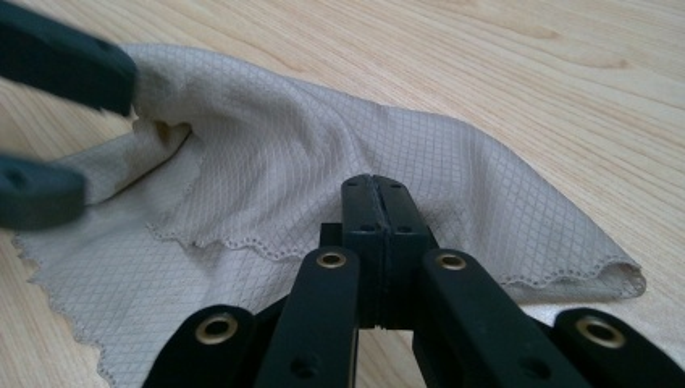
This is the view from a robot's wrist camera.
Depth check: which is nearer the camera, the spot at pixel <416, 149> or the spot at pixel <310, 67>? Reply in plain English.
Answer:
The spot at pixel <416, 149> sits closer.
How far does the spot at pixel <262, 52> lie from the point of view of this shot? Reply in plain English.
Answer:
Roughly 19.0 centimetres from the viewpoint.
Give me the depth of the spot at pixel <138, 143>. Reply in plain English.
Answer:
Its depth is about 14.6 centimetres.
